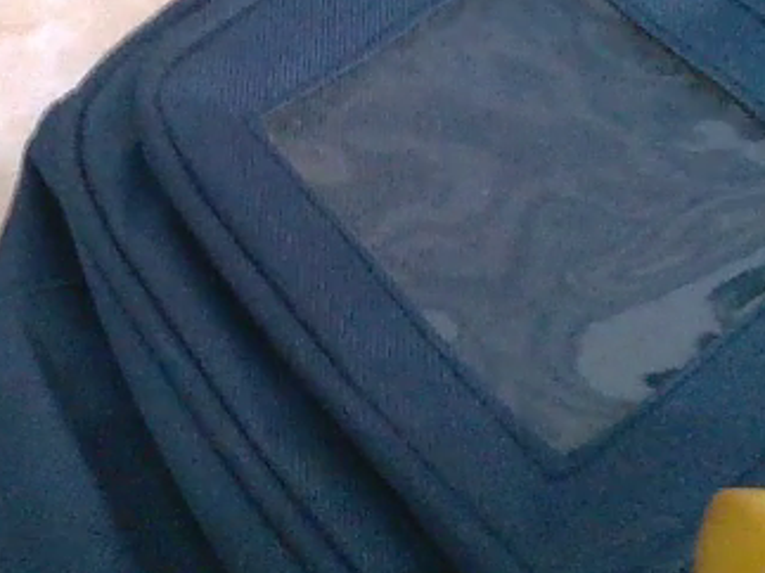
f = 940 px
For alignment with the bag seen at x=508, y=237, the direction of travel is right.
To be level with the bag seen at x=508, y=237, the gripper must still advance 71 millimeters.
